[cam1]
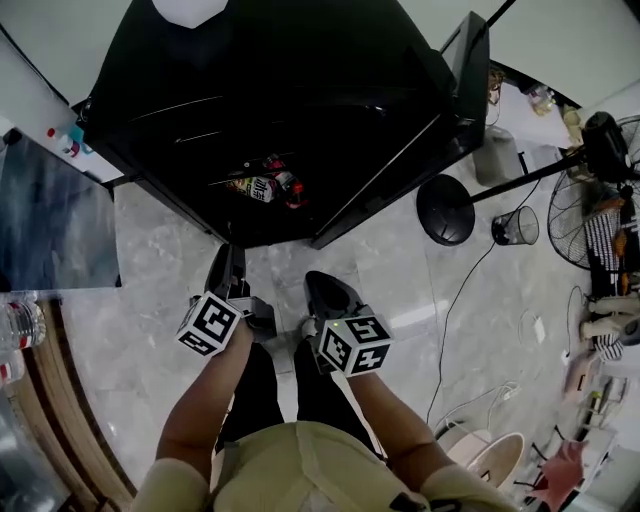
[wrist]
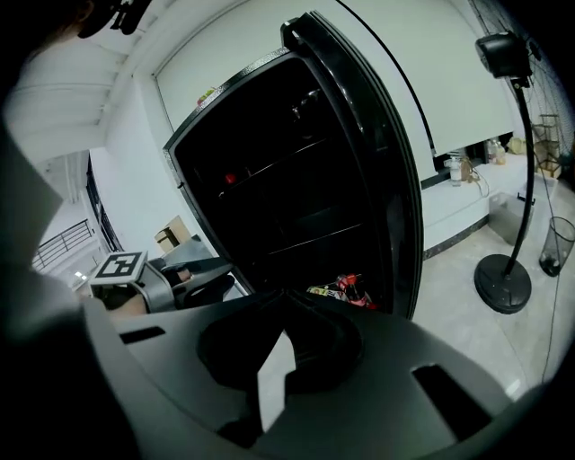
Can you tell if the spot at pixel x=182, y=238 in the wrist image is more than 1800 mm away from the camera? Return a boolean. False
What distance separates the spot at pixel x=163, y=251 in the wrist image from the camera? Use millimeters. 947
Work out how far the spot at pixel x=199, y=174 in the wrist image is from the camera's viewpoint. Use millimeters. 289
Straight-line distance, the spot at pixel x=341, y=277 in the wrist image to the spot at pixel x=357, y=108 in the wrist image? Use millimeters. 651
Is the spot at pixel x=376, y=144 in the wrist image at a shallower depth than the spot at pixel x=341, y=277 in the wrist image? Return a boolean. True
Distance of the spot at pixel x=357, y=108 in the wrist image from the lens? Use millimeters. 121
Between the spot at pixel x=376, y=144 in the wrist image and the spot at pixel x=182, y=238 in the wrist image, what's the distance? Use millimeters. 1291
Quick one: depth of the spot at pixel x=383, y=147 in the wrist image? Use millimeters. 130
